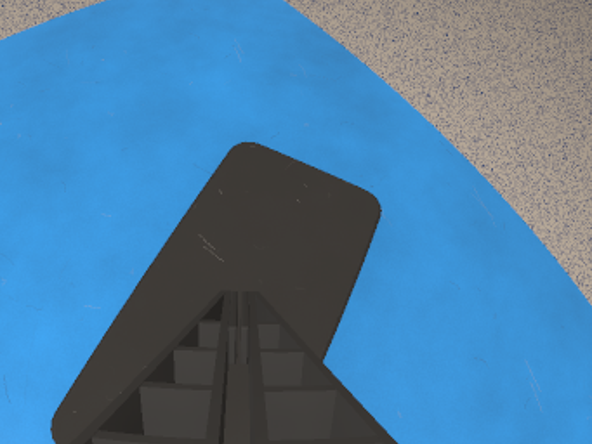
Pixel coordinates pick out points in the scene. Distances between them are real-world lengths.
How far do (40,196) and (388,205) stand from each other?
0.523 ft

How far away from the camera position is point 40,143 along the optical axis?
0.613ft

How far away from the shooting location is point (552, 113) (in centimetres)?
141.9

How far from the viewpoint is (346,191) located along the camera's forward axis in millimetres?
190

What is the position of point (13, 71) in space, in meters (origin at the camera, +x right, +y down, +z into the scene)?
(-0.167, -0.092, 0.211)

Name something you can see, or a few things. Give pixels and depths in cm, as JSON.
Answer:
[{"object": "phone", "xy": [236, 245], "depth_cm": 16.7}]

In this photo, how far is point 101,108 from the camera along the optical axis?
20.4cm

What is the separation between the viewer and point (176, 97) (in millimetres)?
215

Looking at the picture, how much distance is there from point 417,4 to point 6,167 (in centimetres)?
185.6

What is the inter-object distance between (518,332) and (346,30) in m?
1.452

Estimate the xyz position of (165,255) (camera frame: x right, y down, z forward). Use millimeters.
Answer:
(-49, 13, 159)

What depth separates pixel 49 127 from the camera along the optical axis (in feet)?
0.632

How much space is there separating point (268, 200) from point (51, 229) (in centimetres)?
9.4

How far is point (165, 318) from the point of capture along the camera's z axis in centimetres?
14.6

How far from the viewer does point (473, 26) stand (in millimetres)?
1647
